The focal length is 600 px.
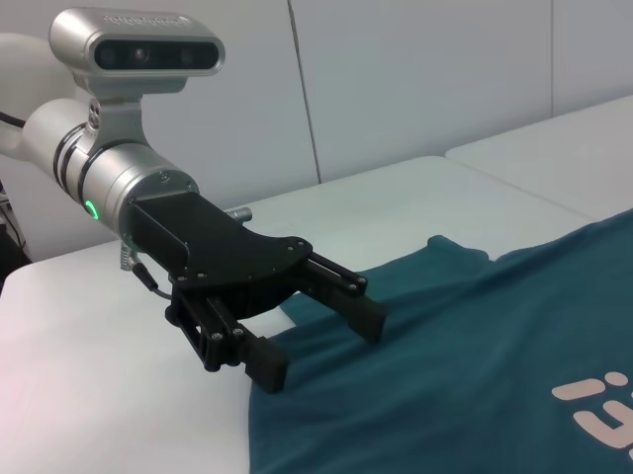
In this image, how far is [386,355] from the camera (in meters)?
0.442

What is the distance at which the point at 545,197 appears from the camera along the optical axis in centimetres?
66.1

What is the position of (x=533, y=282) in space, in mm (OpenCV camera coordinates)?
(174, 36, 496)

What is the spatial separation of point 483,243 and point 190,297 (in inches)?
14.69

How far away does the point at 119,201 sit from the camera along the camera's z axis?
33.8 cm

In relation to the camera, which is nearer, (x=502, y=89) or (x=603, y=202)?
(x=603, y=202)

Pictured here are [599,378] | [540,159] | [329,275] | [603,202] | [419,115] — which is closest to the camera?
[329,275]

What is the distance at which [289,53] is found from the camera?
79.1 centimetres

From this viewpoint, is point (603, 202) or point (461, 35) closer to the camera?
point (603, 202)

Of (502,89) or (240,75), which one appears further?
(502,89)

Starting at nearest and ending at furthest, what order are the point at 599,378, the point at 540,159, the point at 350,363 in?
the point at 599,378 → the point at 350,363 → the point at 540,159

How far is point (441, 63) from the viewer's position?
0.865 m

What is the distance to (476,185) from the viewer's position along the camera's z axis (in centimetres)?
72.8

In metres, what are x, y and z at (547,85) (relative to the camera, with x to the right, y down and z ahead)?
(0.348, -0.239, 0.935)

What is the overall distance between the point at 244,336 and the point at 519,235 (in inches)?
15.61

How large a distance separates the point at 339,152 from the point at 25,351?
0.490 metres

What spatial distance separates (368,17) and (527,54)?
265mm

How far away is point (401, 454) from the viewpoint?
0.353 m

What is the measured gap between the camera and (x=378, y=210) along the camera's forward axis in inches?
27.92

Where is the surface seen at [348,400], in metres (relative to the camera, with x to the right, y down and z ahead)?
(0.018, 0.108, 0.405)

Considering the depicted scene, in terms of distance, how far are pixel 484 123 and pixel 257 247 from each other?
69.1 centimetres

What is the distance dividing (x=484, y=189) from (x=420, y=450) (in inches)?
16.75

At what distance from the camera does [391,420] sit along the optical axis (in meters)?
0.381
